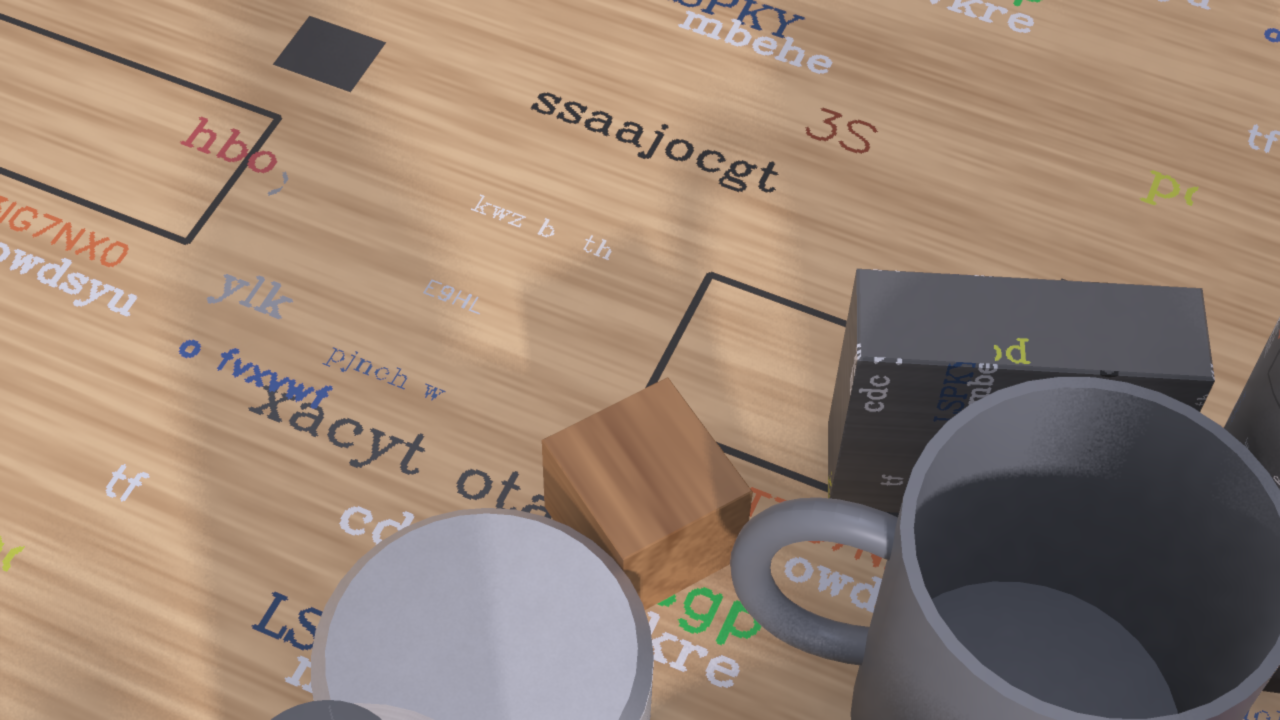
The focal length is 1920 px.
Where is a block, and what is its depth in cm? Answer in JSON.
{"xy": [648, 490], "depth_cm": 49.8}
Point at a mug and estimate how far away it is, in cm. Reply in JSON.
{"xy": [1051, 566], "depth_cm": 51.1}
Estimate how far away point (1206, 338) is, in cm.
48.1
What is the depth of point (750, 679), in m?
0.508
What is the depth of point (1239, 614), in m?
0.452
